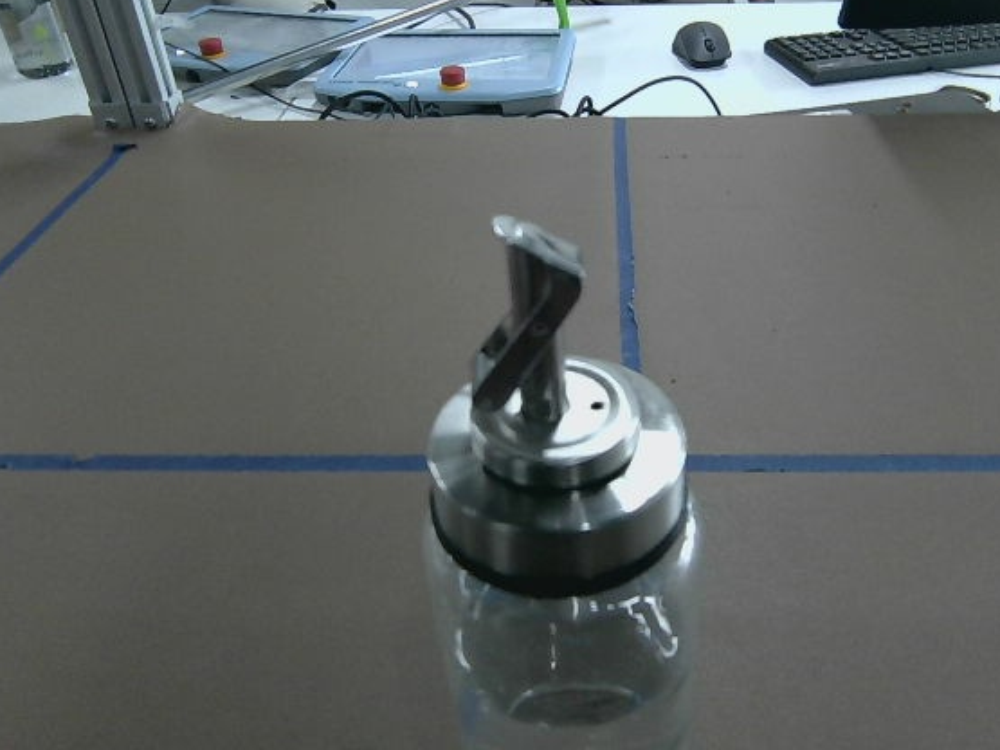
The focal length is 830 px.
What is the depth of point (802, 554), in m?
0.341
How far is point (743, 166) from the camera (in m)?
0.629
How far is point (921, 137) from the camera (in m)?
0.664
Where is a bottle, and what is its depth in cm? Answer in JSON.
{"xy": [559, 543], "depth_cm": 14.7}
